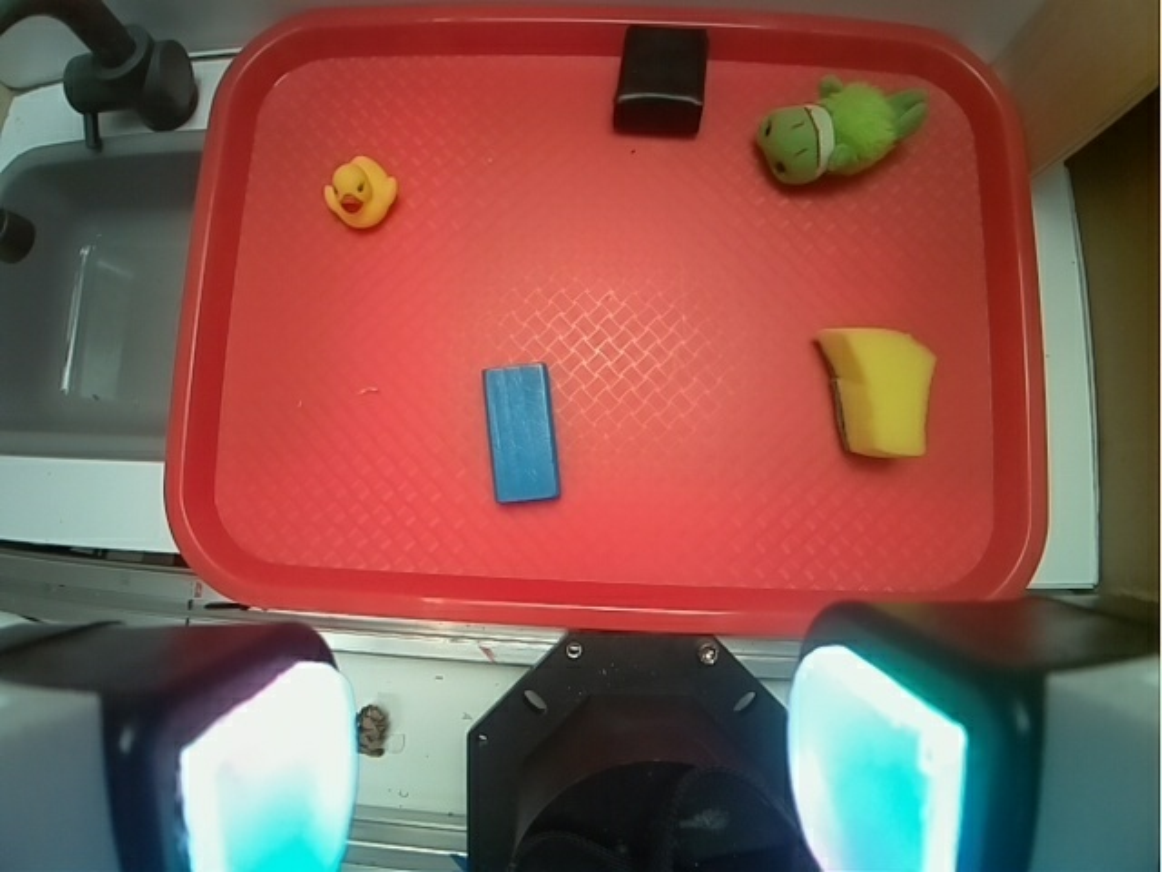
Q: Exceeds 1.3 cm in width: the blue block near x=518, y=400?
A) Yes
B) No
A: A
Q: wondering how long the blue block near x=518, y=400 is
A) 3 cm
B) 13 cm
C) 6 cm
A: C
